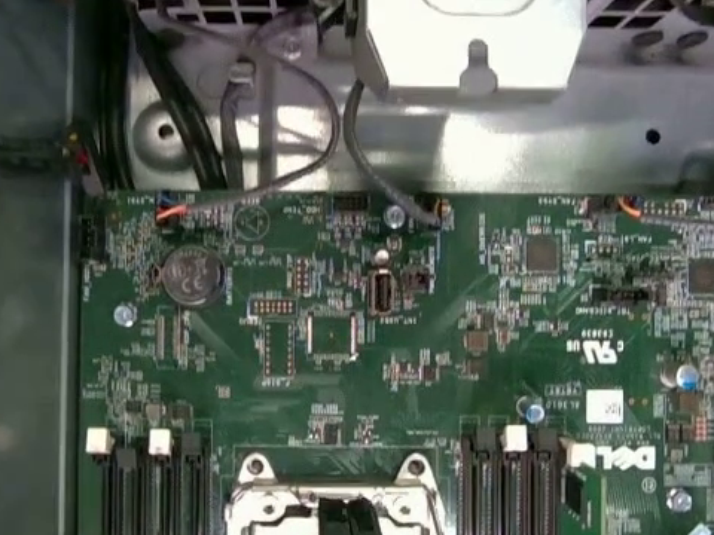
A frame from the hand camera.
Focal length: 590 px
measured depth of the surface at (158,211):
7 in
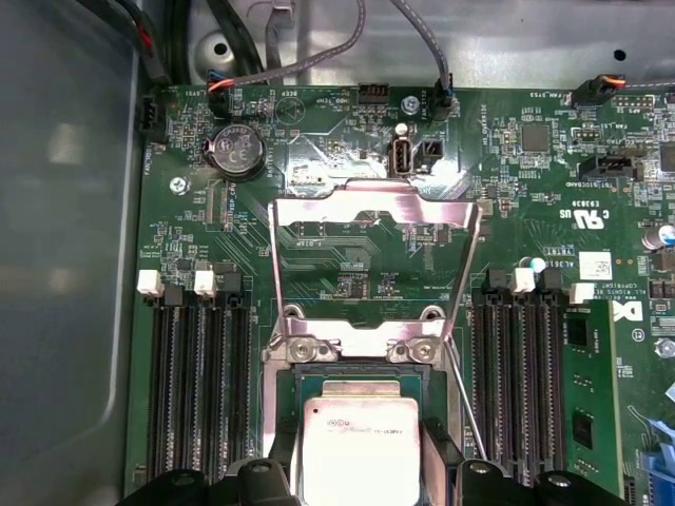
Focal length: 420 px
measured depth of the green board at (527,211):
7 in
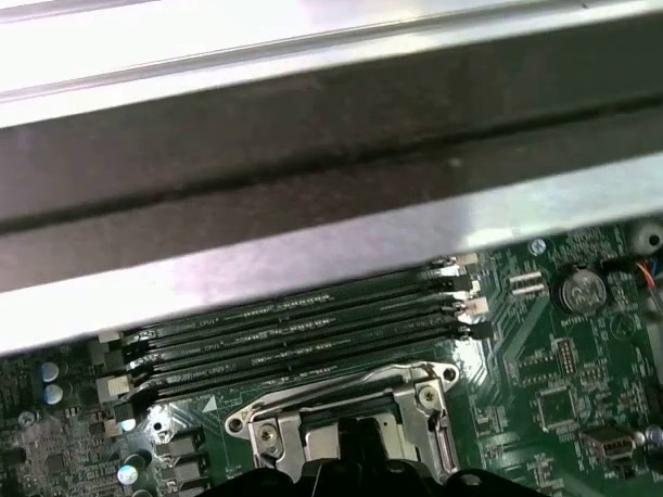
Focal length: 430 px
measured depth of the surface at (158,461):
7 in
